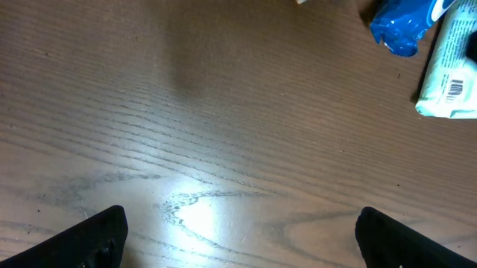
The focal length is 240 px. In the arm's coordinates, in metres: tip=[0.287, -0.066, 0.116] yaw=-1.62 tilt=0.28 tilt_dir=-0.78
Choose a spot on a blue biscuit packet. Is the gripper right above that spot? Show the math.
Blue biscuit packet: at (405, 18)
Where the gripper would land: (212, 136)
Offset right in the image ≈ 0.144 m
Offset up in the image ≈ 0.099 m
Image right, in the arm's axes = (cos(yaw), sin(yaw)) = (cos(-1.62), sin(-1.62)) = (-0.049, -0.999)
Image up, in the arm's axes = (-sin(yaw), cos(yaw)) = (0.999, -0.049)
Move = offset right * image right + offset up * image up = 0.144 * (-0.049, -0.999) + 0.099 * (0.999, -0.049) = (0.092, -0.149) m
Target = tip + move = (0.287, -0.066) + (0.092, -0.149) = (0.379, -0.215) m
Distance to move = sqrt(0.092^2 + (-0.149)^2) = 0.175 m
Lined up (within 0.02 m)? 0.175 >= 0.02, so no
